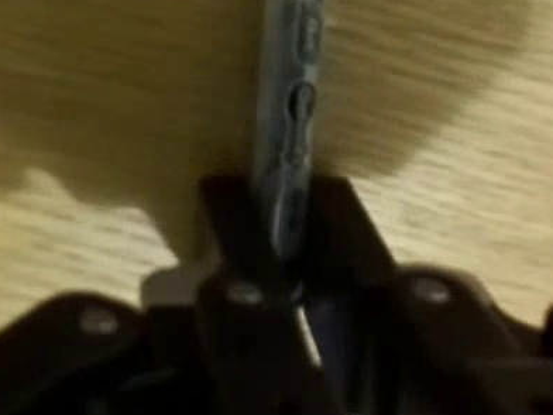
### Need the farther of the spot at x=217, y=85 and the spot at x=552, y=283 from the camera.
spot at x=552, y=283

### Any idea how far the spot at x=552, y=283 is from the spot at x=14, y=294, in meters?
0.094

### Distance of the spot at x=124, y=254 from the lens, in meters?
0.173

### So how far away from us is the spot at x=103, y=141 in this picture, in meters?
0.163

